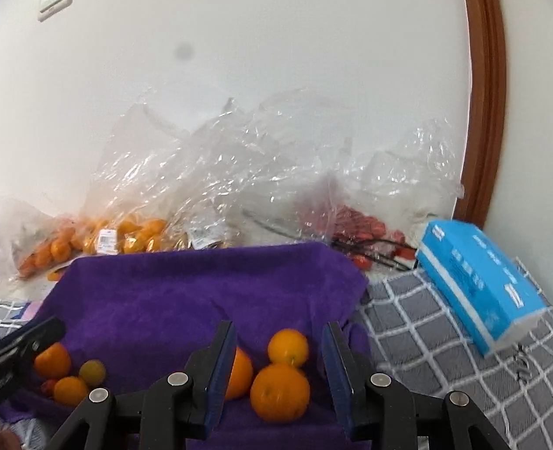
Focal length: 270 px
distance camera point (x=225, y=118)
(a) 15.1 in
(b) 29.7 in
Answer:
(a)
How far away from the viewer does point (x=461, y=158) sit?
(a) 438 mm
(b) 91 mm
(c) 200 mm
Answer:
(a)
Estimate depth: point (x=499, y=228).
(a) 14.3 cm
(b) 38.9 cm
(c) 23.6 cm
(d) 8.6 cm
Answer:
(b)
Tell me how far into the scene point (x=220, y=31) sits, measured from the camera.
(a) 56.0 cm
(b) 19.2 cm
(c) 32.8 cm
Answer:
(c)
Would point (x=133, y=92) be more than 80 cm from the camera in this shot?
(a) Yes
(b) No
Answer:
(b)
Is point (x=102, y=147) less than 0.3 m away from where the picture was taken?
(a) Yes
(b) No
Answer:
(b)
